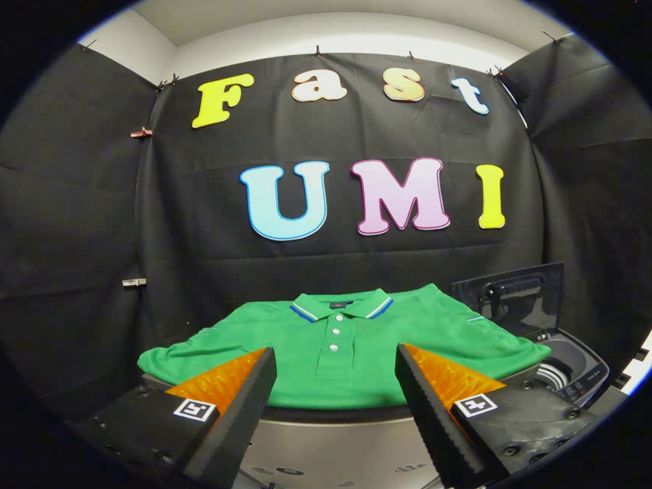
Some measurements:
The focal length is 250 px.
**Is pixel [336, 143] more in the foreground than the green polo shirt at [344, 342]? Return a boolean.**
false

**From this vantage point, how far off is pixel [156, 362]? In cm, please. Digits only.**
19.0

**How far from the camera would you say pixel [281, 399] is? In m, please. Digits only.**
0.161

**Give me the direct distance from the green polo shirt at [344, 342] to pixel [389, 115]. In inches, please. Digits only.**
39.8

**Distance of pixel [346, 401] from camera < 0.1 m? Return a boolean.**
false

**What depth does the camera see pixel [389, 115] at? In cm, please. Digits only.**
88.8

